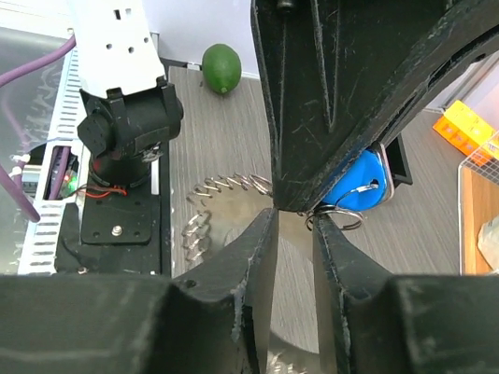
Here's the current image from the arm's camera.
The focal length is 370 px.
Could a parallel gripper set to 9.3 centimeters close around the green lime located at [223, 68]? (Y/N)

Y

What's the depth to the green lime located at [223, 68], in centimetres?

57.4 centimeters

